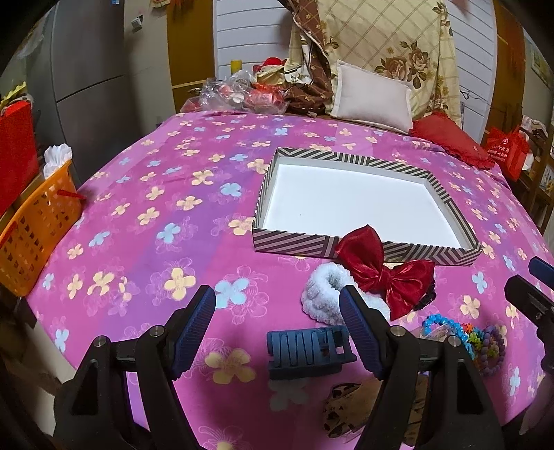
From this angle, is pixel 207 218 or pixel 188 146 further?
pixel 188 146

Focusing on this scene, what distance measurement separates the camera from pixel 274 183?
34.9cm

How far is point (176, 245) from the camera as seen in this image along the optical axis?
255 mm

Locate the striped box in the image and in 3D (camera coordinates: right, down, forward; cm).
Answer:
(294,243), at (1.8, 1.2, 22.9)

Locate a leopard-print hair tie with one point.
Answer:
(346, 405)

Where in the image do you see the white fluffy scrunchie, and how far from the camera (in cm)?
[323,291], 16.3 cm

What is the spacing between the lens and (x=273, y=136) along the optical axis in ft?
1.731

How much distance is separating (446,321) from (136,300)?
34.9cm

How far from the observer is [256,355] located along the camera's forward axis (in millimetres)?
165

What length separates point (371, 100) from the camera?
768 millimetres

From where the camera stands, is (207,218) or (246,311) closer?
(246,311)

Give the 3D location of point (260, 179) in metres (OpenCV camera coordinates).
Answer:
(-0.030, -0.092, 0.364)

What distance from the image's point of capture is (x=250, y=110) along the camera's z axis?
2.547 ft

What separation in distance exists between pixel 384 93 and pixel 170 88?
1.307m

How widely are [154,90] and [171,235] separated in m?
1.496

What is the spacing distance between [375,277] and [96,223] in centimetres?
44.7

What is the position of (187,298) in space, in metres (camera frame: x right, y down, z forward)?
(-0.095, 0.069, 0.204)

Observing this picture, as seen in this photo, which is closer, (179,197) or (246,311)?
(246,311)

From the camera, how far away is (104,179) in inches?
16.00

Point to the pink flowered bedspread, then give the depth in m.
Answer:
(155, 214), 0.301 m

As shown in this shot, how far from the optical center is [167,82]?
103.5 cm

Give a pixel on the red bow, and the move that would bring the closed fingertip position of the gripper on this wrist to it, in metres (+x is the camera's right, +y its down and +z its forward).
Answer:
(384, 271), offset (0.107, 0.004, 0.061)
